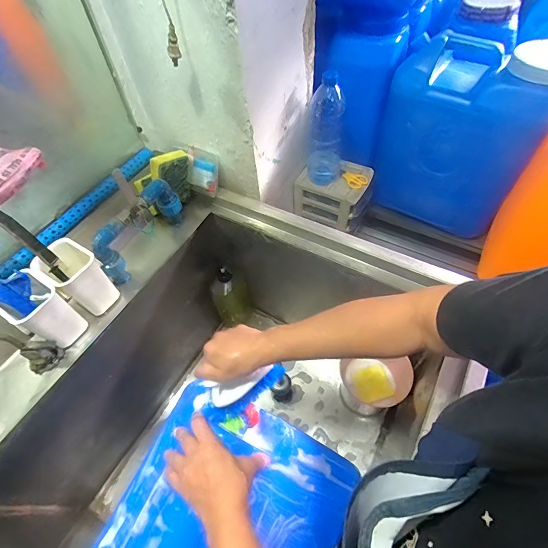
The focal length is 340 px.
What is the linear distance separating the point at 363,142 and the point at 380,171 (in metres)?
0.10

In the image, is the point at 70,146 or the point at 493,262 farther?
the point at 493,262

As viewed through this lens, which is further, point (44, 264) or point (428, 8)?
point (428, 8)

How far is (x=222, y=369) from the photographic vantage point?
46.7cm

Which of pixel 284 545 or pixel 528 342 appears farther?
pixel 284 545

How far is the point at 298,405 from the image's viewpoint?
2.913 feet

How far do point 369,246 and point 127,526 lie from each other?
22.58 inches

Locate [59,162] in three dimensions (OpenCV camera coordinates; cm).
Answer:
(-36.6, -19.0, 57.9)

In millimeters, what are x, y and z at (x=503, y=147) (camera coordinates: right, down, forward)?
(508, -281, 754)

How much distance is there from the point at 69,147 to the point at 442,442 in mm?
680

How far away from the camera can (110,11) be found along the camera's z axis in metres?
0.56

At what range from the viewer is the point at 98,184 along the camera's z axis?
682 mm

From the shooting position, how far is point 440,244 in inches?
40.09

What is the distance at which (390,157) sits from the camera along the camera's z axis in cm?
86.7

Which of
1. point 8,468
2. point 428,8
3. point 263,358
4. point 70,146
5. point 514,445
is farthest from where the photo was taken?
point 428,8

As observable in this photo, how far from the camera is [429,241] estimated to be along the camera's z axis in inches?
40.41

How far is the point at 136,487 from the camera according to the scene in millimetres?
517

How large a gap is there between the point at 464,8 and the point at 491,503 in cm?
99.9

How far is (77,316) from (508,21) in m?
1.10

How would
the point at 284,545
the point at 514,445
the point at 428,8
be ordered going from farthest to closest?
the point at 428,8
the point at 284,545
the point at 514,445

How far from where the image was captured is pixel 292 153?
0.81 meters

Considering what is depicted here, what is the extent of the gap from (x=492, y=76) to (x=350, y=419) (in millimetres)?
807

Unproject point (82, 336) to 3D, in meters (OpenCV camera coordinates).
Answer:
(-0.335, 0.110, 0.596)
